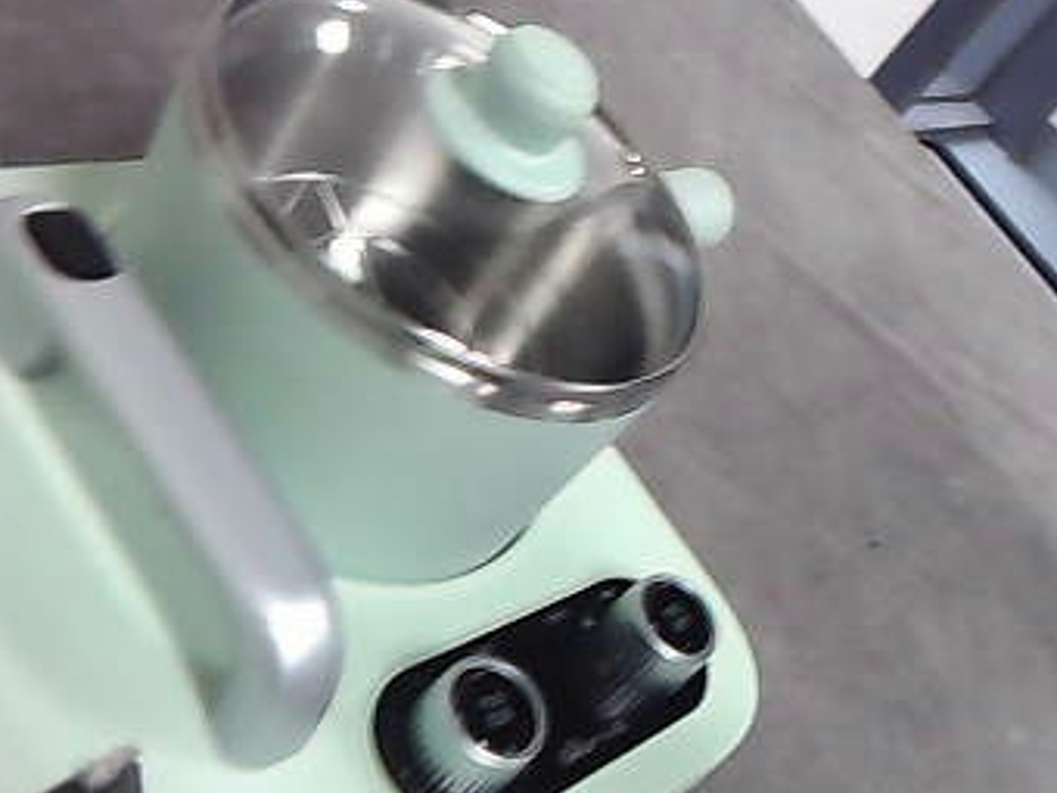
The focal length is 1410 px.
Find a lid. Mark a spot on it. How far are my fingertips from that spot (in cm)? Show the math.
Where the fingertips would meet: pixel (650, 791), depth ≈ 12.3 cm
Lid: pixel (424, 157), depth ≈ 39.1 cm
Ahead = object depth - fingertip depth = 39.1 - 12.3 = 26.8 cm
Right of the fingertips ≈ -6.0 cm
Down from the fingertips ≈ -11.1 cm
Total distance = √(ahead² + right² + down²) = √(26.8² + (-6.0)² + (-11.1)²) = 29.6 cm
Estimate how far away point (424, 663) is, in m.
0.393
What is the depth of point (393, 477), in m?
0.366
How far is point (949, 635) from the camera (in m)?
0.654
